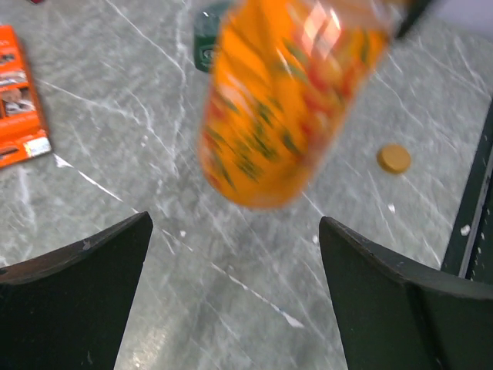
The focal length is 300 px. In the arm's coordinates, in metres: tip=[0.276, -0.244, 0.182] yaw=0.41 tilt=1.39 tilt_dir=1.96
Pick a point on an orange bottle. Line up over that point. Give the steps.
Orange bottle: at (293, 59)
Spot straight below the gripper: (223, 287)
Gap right in the image ~ 0.011 m
Gap up in the image ~ 0.016 m
Image right, in the arm's axes = (cos(yaw), sin(yaw)) = (cos(0.41), sin(0.41)) = (0.917, 0.399)
Image up, in the arm's axes = (-sin(yaw), cos(yaw)) = (-0.399, 0.917)
Move = gap right * image right + gap up * image up = 0.011 * (0.917, 0.399) + 0.016 * (-0.399, 0.917) = (0.004, 0.019) m
Target = tip + move = (0.276, -0.244) + (0.004, 0.019) = (0.280, -0.225) m
Length of the move = sqrt(0.004**2 + 0.019**2) = 0.019 m
Lined up before moving (within 0.02 m)? 0.019 < 0.02, so yes
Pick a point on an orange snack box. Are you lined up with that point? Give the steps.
Orange snack box: at (25, 140)
Spot straight below the gripper: (223, 287)
Gap right in the image ~ -0.226 m
Gap up in the image ~ 0.143 m
Image right, in the arm's axes = (cos(yaw), sin(yaw)) = (cos(0.41), sin(0.41)) = (0.917, 0.399)
Image up, in the arm's axes = (-sin(yaw), cos(yaw)) = (-0.399, 0.917)
Move = gap right * image right + gap up * image up = -0.226 * (0.917, 0.399) + 0.143 * (-0.399, 0.917) = (-0.264, 0.041) m
Target = tip + move = (0.276, -0.244) + (-0.264, 0.041) = (0.012, -0.203) m
Length of the move = sqrt((-0.264)**2 + 0.041**2) = 0.267 m
Lined up (within 0.02 m)? 0.267 >= 0.02, so no
